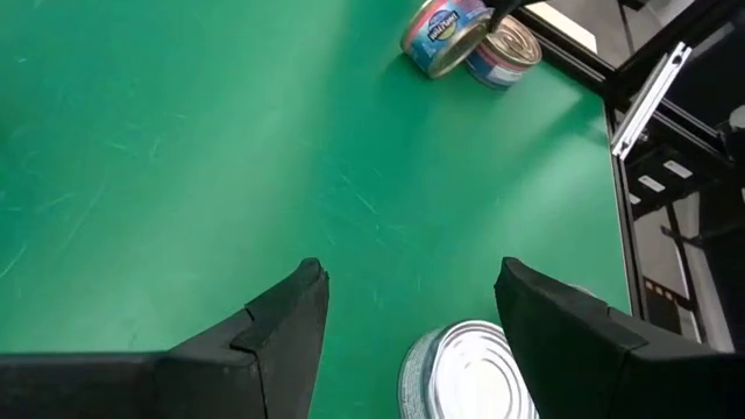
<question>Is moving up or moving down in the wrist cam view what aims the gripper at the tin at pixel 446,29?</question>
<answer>Up, in the image.</answer>
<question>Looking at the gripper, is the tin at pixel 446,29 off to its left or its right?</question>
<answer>From what I can see, right.</answer>
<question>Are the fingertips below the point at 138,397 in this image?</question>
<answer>No.</answer>
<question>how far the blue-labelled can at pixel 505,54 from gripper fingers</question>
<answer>The gap is 36.8 centimetres.</answer>
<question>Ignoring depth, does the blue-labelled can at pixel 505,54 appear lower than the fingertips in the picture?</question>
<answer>No.</answer>
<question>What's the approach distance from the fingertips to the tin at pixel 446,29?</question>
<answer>Approx. 29.1 centimetres.</answer>
